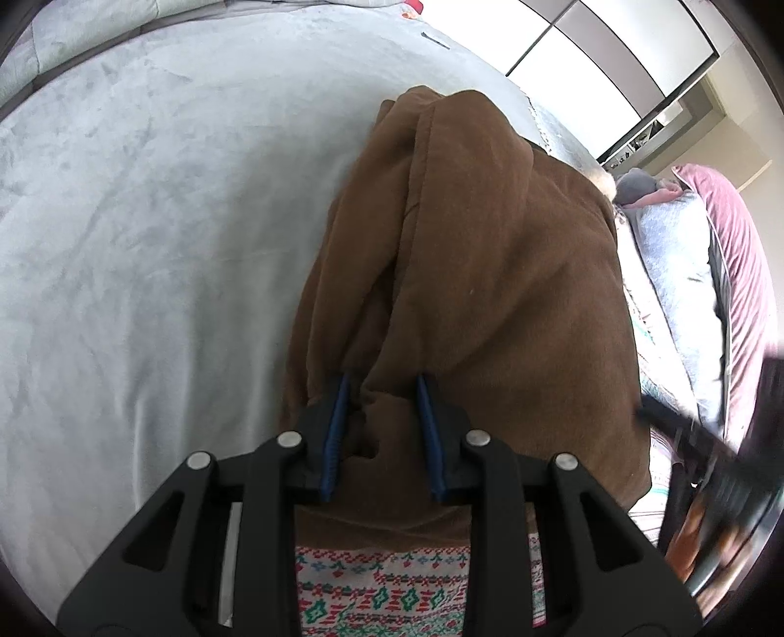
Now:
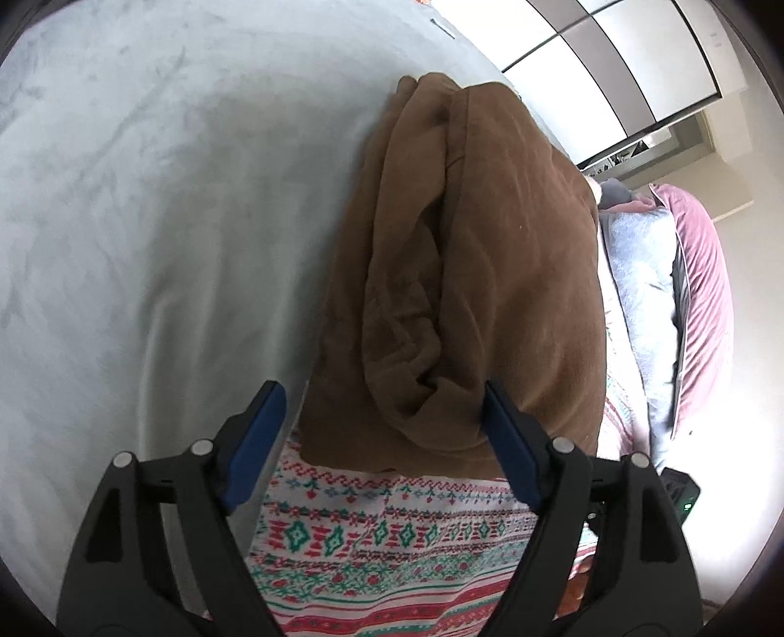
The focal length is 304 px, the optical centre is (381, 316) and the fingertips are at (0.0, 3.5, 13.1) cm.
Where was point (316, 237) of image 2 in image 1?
[289, 311]
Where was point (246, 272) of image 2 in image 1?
[219, 358]
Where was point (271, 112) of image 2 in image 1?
[240, 174]
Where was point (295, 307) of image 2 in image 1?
[269, 393]
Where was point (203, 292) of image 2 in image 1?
[180, 382]
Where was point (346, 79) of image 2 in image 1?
[322, 117]
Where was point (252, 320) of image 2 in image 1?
[229, 407]
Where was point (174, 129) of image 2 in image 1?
[142, 211]
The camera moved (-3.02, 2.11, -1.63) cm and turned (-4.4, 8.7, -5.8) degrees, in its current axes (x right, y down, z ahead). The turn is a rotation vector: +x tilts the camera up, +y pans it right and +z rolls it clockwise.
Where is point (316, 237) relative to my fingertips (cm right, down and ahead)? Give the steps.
In image 1: (289, 311)
Lens distortion: small
Without the rotation = (289, 311) rotated by (4.4, -8.7, 5.8) degrees = (237, 274)
Disparity in x = 237 - 316 = -79 px
Pixels from centre = 237 - 381 = -144 px
Depth = (focal length * move right - pixels from centre * move ahead) / disparity = (304 * (-3.02) - (-144) * (-1.63)) / (-79) = (-918.08 - 234.72) / (-79) = -1152.8 / (-79) = 14.6 cm
Right of the camera ~ -3.3 cm
Down from the camera ~ -3.9 cm
From the fingertips = (right, down, depth) - fingertips = (-3.3, -3.9, 14.6) - (0.0, 3.5, 13.1) = (-3.3, -7.4, 1.5) cm
Between the fingers? no
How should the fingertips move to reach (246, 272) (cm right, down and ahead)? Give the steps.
In image 1: (219, 358)
Lens distortion: too large to triangulate
Depth ~ 12.6 cm
Right of the camera ~ -6.1 cm
Down from the camera ~ -2.0 cm
From the fingertips = (right, down, depth) - fingertips = (-6.1, -2.0, 12.6) - (0.0, 3.5, 13.1) = (-6.1, -5.5, -0.5) cm
Between the fingers? no
